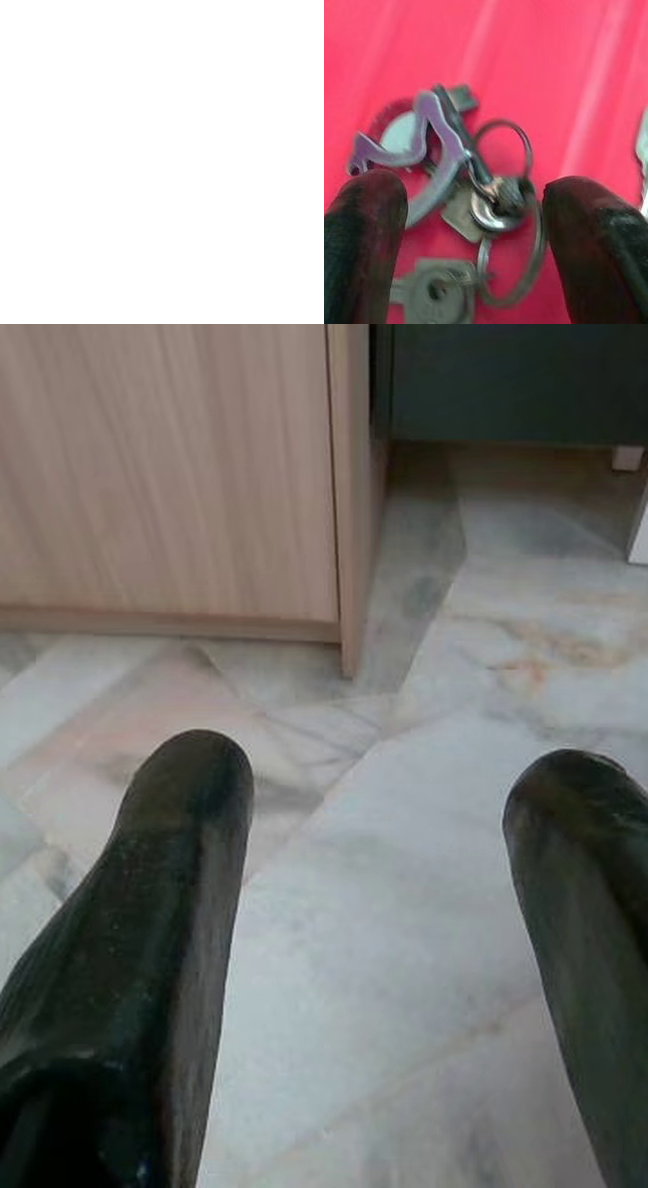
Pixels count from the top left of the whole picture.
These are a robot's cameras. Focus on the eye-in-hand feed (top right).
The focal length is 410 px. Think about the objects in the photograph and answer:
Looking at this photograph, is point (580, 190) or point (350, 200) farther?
point (580, 190)

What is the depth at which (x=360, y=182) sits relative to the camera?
9.2cm

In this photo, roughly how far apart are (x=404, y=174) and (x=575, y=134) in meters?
0.06

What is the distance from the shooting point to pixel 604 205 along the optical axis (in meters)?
0.09

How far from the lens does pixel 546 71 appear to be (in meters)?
0.14

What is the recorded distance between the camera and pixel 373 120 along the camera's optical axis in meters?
0.16

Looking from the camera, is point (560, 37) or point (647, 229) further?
point (560, 37)

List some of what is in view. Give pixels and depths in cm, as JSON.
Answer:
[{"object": "keys", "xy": [462, 212], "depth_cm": 12.7}]

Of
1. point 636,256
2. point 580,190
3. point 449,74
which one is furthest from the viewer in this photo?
point 449,74

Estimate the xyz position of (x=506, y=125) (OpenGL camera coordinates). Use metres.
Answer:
(0.007, 0.012, -0.135)

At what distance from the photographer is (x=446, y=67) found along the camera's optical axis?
15.6cm

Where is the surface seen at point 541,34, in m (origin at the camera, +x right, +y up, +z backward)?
(0.019, 0.045, -0.148)

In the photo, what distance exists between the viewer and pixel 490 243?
0.399 ft

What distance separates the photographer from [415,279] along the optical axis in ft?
0.40

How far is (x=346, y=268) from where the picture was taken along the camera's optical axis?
0.190 ft

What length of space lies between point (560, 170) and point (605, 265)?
59 millimetres

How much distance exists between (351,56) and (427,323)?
0.12 meters

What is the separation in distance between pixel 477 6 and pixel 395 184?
0.09 metres
